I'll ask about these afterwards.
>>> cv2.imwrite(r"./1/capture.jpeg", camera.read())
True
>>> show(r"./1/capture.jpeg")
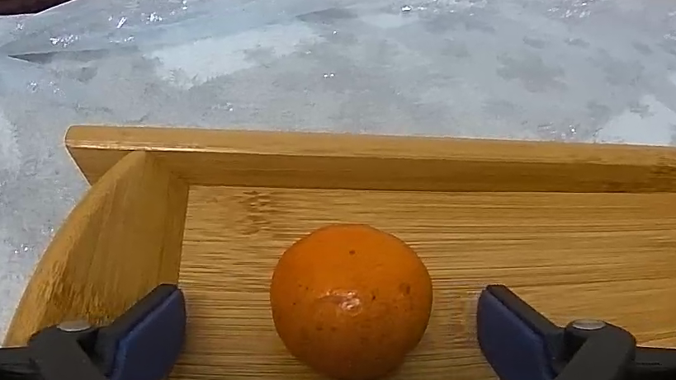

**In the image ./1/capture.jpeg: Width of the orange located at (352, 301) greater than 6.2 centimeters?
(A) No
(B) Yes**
(A)

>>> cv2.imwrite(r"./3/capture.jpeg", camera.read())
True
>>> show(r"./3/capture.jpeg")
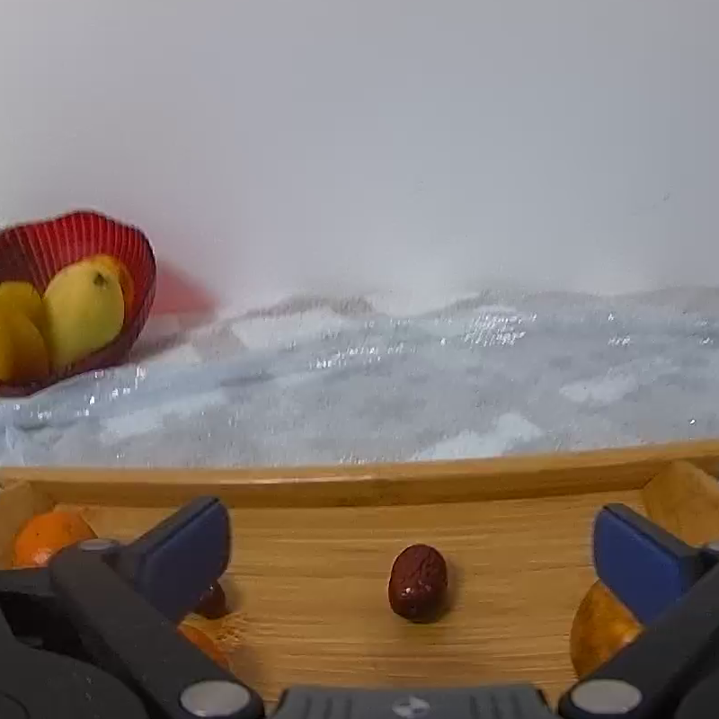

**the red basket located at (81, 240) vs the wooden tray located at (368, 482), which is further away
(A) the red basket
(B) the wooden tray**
(A)

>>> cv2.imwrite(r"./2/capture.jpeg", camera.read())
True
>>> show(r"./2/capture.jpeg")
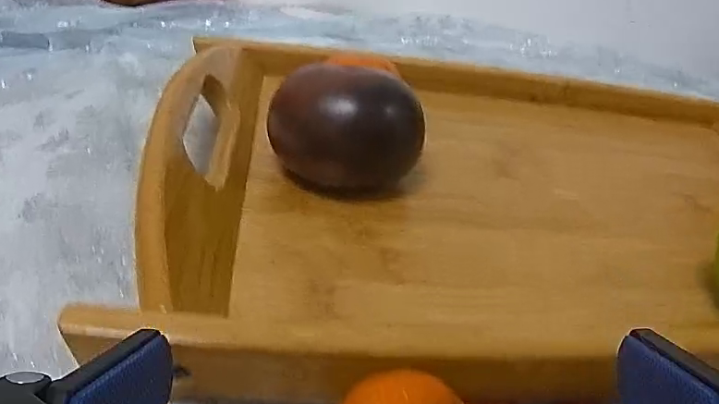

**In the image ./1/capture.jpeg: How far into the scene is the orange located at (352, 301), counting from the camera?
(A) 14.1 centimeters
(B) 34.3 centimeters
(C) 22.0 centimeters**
(A)

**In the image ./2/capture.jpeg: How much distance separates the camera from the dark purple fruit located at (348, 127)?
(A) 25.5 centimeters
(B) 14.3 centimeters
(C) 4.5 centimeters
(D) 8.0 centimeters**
(A)

